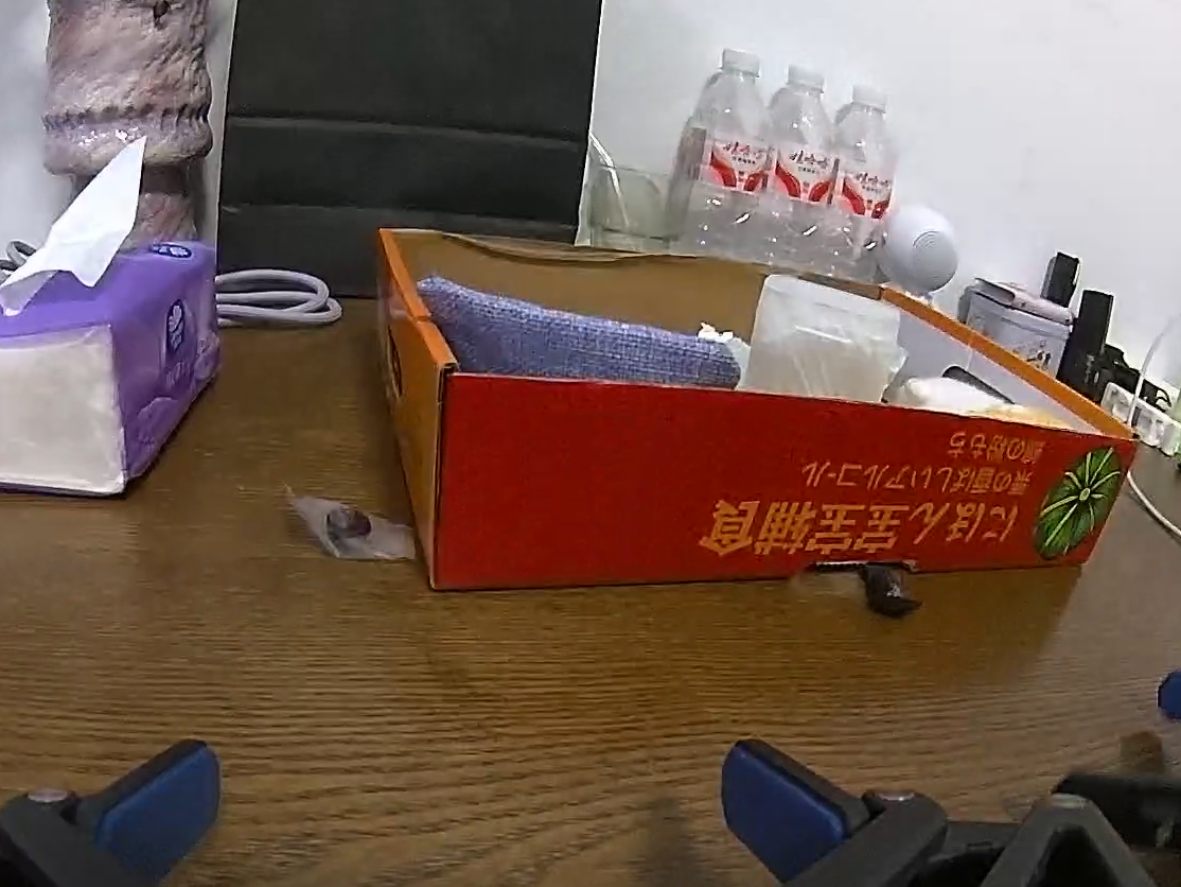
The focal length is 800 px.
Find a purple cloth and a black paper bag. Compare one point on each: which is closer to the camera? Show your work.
Purple cloth: pixel (573, 346), depth ≈ 22.0 cm
Black paper bag: pixel (413, 65), depth ≈ 46.5 cm
Depths: 22.0 < 46.5
Answer: purple cloth
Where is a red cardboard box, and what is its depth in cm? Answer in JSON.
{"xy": [689, 500], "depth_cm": 23.9}
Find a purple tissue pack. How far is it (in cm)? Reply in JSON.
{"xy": [64, 383], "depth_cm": 24.6}
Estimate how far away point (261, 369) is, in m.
0.397
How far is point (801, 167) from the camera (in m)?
0.563
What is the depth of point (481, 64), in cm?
46.8
